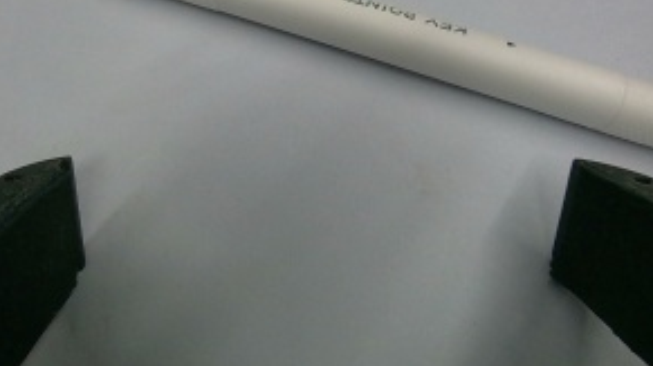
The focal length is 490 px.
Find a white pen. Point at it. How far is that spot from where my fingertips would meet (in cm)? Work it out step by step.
Where the fingertips would meet: pixel (315, 174), depth: about 11.4 cm
White pen: pixel (427, 50), depth: about 11.0 cm
Forward = object depth - fingertip depth = 11.0 - 11.4 = -0.4 cm
Right of the fingertips: about 2.5 cm
Down from the fingertips: about -2.8 cm
Straight-line distance = sqrt(forward^2 + right^2 + down^2) = sqrt((-0.4)^2 + 2.5^2 + (-2.8)^2) = 3.8 cm
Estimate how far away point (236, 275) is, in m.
0.098
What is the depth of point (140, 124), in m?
0.113
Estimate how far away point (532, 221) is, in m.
0.102
